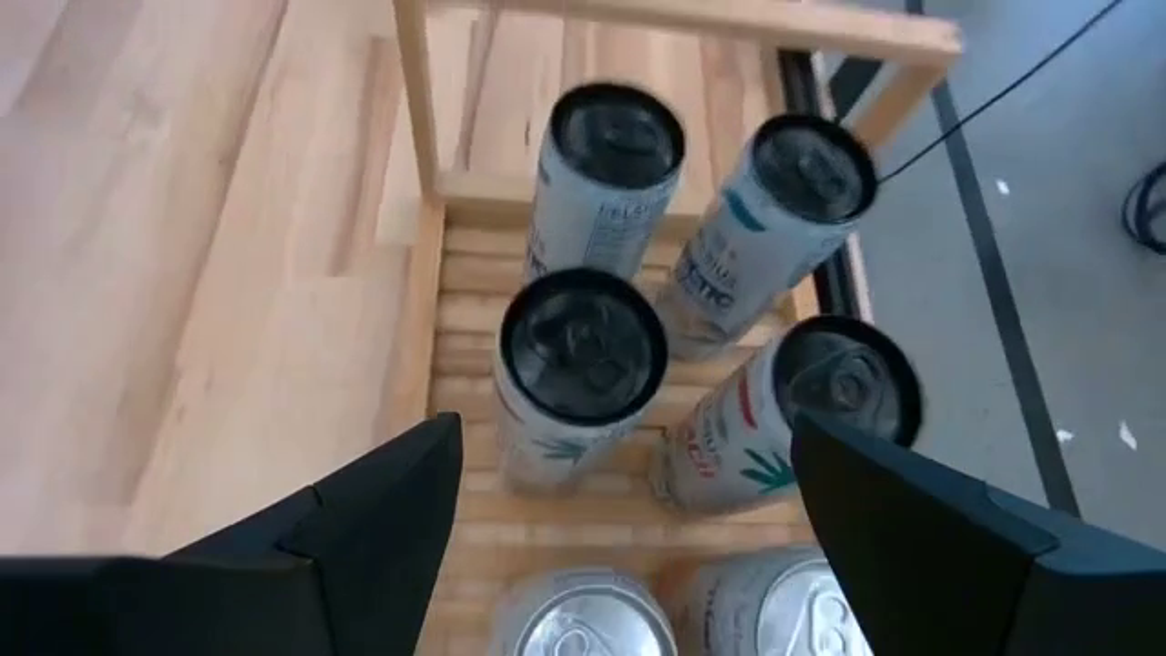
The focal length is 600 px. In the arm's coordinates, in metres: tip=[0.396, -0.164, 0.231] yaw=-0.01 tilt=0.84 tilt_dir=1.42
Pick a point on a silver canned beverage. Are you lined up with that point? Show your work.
Silver canned beverage: pixel (580, 611)
Spot straight below the gripper: (530, 562)
Gap right in the picture ~ 0.007 m
Gap up in the picture ~ -0.026 m
Picture right, in the arm's axes = (cos(yaw), sin(yaw)) = (cos(-0.01), sin(-0.01)) = (1.000, -0.010)
Picture up, in the arm's axes = (-sin(yaw), cos(yaw)) = (0.010, 1.000)
Move = gap right * picture right + gap up * picture up = 0.007 * (1.000, -0.010) + (-0.026) * (0.010, 1.000) = (0.007, -0.026) m
Target = tip + move = (0.396, -0.164) + (0.007, -0.026) = (0.403, -0.190) m
Length of the move = sqrt(0.007**2 + (-0.026)**2) = 0.027 m
Lined up (within 0.02 m)? 0.027 >= 0.02, so no
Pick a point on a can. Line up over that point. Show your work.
Can: pixel (613, 139)
Spot straight below the gripper: (530, 562)
Gap right in the picture ~ 0.013 m
Gap up in the picture ~ 0.138 m
Picture right, in the arm's axes = (cos(yaw), sin(yaw)) = (cos(-0.01), sin(-0.01)) = (1.000, -0.010)
Picture up, in the arm's axes = (-sin(yaw), cos(yaw)) = (0.010, 1.000)
Move = gap right * picture right + gap up * picture up = 0.013 * (1.000, -0.010) + 0.138 * (0.010, 1.000) = (0.014, 0.138) m
Target = tip + move = (0.396, -0.164) + (0.014, 0.138) = (0.410, -0.026) m
Length of the move = sqrt(0.014**2 + 0.138**2) = 0.139 m
Already lined up (within 0.02 m)? 0.139 >= 0.02, so no
